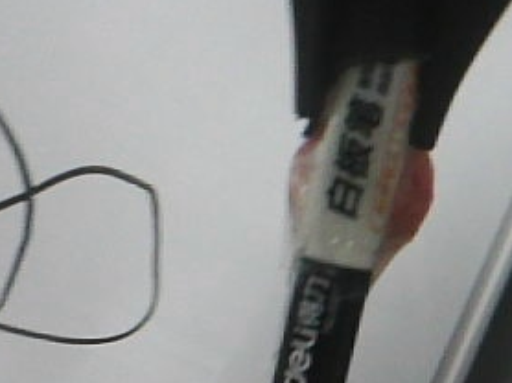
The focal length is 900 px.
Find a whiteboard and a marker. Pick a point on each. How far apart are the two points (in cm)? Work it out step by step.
Whiteboard: at (109, 8), depth ≈ 36.1 cm
Marker: at (358, 159), depth ≈ 16.0 cm
Gap across the image ≈ 13.2 cm
Depth gap = 36.1 - 16.0 = 20.1 cm
Total distance = √(gap across the image² + depth gap²) = √(13.2² + 20.1²) = 24.0 cm
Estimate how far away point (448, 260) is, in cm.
45.4
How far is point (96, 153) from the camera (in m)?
0.355
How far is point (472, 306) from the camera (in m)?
0.463
